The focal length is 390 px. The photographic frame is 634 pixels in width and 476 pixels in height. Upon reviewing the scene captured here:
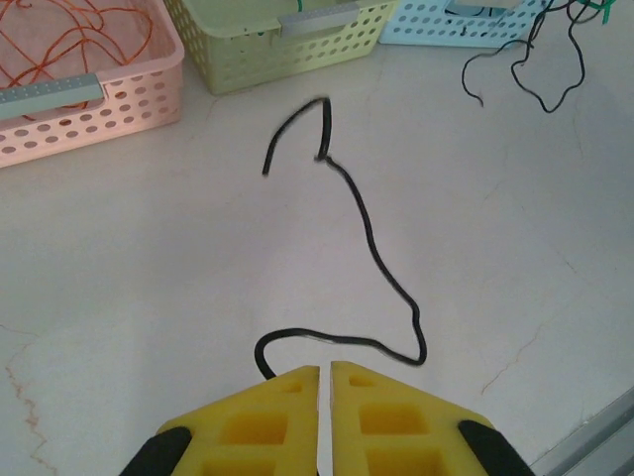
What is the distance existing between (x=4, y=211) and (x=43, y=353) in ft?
0.381

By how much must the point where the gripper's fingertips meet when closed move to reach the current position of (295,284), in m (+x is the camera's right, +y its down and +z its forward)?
(-0.020, 0.004, 0.232)

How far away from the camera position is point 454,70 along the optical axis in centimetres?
46.5

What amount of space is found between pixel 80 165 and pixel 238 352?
20.4cm

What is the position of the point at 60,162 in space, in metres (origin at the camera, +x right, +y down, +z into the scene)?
(-0.214, -0.063, 0.321)

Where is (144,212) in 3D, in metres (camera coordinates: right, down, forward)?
(-0.143, -0.020, 0.320)

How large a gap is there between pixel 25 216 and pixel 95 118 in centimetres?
9.4

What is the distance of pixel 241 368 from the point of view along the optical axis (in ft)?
0.961

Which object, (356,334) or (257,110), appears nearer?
(356,334)

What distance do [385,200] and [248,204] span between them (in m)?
0.131

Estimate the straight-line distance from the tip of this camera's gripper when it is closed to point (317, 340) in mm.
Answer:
224

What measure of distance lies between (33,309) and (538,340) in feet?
1.370

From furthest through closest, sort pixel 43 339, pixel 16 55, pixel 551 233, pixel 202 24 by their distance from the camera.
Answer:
pixel 551 233 > pixel 16 55 > pixel 202 24 > pixel 43 339

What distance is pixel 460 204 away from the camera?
393mm

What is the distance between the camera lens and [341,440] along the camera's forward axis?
0.060 meters

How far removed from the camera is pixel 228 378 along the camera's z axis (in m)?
0.288

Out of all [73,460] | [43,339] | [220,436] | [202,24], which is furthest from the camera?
[202,24]

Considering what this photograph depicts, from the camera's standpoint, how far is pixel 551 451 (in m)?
0.320

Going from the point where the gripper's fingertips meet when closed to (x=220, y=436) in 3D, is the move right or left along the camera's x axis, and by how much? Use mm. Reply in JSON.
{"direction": "left", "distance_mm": 17}

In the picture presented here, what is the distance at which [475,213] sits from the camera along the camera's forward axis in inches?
15.45

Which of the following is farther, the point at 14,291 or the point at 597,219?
the point at 597,219

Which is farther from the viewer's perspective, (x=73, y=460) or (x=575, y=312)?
(x=575, y=312)

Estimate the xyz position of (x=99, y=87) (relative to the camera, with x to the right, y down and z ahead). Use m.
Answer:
(-0.150, -0.103, 0.265)

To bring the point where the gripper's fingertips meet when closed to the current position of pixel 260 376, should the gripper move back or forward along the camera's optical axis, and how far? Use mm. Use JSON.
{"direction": "forward", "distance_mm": 200}

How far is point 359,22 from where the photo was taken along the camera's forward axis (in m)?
0.372

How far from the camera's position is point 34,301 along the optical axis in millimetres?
279

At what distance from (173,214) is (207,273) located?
59 millimetres
